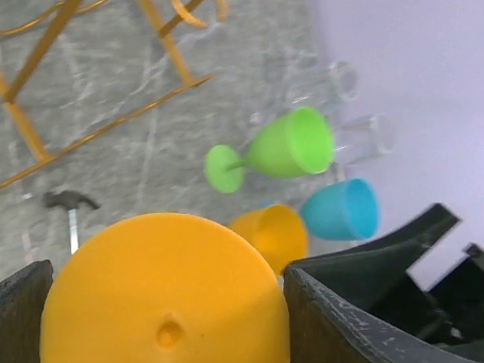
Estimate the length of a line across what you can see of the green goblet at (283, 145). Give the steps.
Real size ≈ 18.7 cm
Edges: (205, 163), (332, 135)
Size in pixels = √((332 − 205)² + (163 − 135)²) = 130 px
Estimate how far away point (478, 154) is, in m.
0.730
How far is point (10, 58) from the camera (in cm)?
52.7
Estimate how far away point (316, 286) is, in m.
0.120
